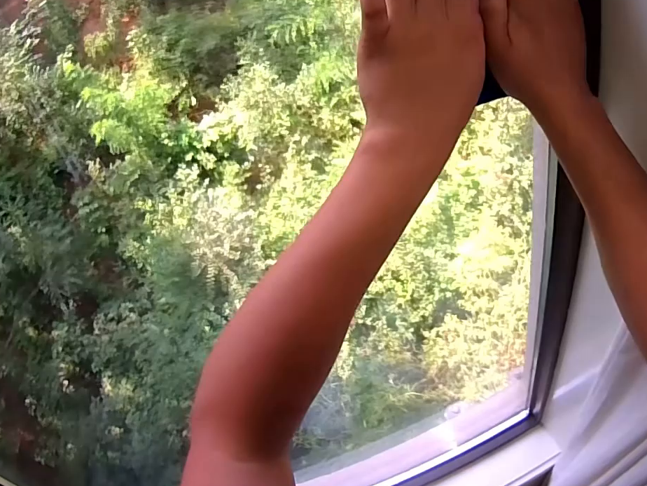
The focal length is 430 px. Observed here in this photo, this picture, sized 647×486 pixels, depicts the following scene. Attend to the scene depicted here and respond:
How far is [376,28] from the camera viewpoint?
25.4cm

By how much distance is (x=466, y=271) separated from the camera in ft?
16.037

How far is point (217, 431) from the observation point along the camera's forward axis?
11.22 inches

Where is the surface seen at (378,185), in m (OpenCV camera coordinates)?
(0.035, -0.037, 0.273)

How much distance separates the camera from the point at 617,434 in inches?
19.51

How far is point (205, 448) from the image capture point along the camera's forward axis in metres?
0.285

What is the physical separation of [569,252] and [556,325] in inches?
6.89

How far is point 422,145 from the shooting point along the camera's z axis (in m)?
0.274

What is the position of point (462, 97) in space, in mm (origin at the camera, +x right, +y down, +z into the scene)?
(95, -100, 275)

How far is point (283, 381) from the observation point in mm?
279

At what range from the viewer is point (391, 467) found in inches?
38.54

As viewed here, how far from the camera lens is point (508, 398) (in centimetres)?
99.3

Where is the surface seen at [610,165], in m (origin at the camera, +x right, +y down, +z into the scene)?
(0.216, -0.054, 0.271)
